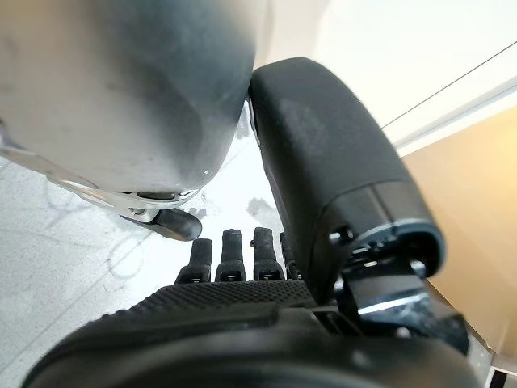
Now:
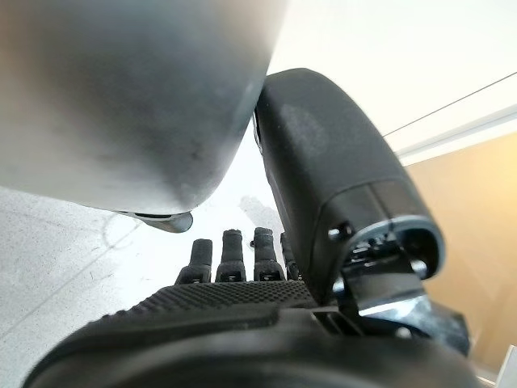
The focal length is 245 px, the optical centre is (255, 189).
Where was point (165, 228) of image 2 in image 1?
[175, 236]
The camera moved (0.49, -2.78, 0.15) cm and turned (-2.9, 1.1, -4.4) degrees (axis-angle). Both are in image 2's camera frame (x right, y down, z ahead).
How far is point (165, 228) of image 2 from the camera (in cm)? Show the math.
Match in image 1: (175, 236)
Lens distortion: small
Without the rotation = (175, 236) rotated by (2.9, -1.1, 4.4) degrees = (168, 217)
Shift in y = 217 - 228 = -11 px
Pixels from centre = 217 - 189 = 28 px
Depth = (focal length * move down - pixels from centre * move ahead) / shift = (245 * (-2.78) - 28 * 0.15) / (-11) = (-681.1 - 4.2) / (-11) = -685.3 / (-11) = 62.3 cm
